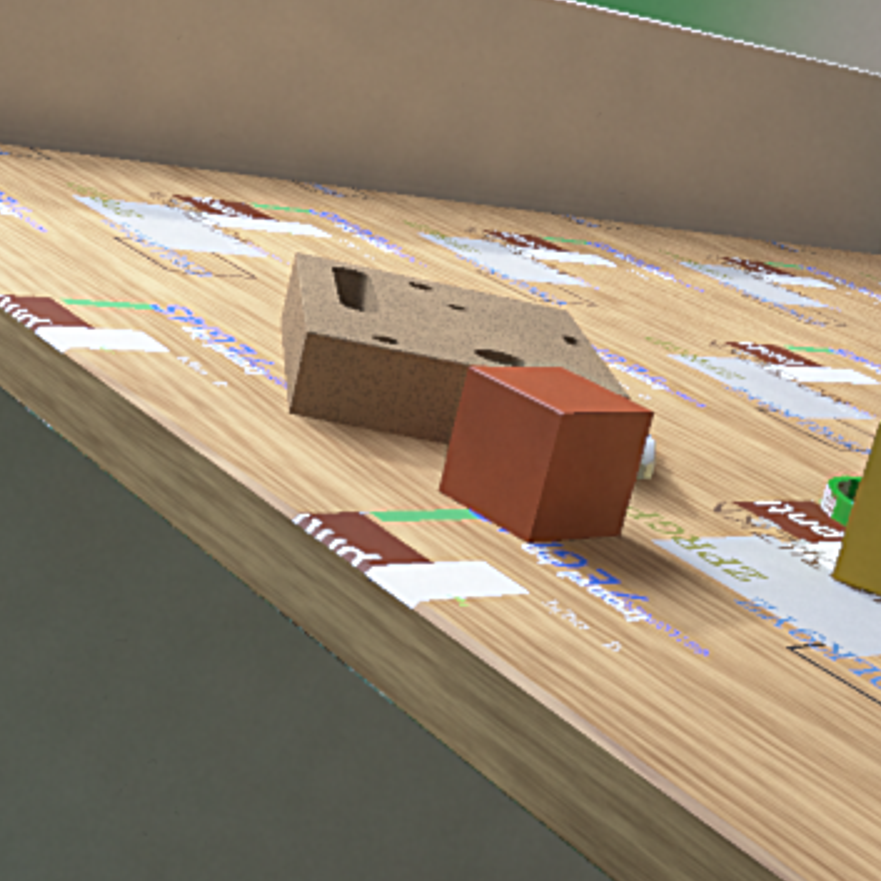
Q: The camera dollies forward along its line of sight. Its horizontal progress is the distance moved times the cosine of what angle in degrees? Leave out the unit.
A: 16
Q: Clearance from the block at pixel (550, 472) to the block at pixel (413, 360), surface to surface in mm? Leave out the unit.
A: 29
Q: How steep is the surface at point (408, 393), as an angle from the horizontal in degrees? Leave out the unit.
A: 90
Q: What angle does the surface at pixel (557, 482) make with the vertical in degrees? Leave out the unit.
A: 1
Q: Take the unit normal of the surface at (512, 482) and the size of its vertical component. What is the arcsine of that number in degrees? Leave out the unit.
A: 0
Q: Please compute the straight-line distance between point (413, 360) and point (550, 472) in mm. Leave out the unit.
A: 92
